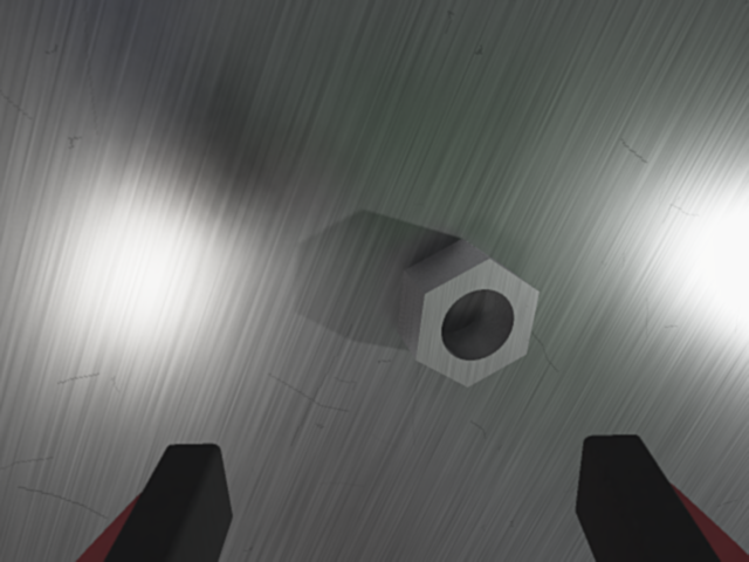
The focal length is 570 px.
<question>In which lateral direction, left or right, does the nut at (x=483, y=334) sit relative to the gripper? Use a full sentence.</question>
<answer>From the hand's current position, the nut at (x=483, y=334) is to the right.</answer>
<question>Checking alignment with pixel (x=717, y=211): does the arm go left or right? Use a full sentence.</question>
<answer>Relative to my fingers, pixel (x=717, y=211) is on my right.</answer>
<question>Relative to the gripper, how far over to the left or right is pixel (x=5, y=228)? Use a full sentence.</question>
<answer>The TCP must translate sideways to align with pixel (x=5, y=228), by 4.1 inches left.</answer>
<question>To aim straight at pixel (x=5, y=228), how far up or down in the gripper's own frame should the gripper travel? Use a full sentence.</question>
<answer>In the wrist camera image, the vertical offset of pixel (x=5, y=228) from the gripper's pointing line is 1.0 inches up.</answer>
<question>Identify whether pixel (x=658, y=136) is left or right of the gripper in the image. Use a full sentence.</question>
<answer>With respect to the fingers, pixel (x=658, y=136) is located on the right.</answer>
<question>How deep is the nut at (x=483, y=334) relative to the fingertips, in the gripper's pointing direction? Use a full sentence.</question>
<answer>Projected onto the approach axis, the distance from the fingertips to the nut at (x=483, y=334) comes to 3.7 inches.</answer>
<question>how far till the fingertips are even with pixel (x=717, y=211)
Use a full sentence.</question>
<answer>The remaining forward travel before the fingers are even with pixel (x=717, y=211) is 5.1 inches.</answer>
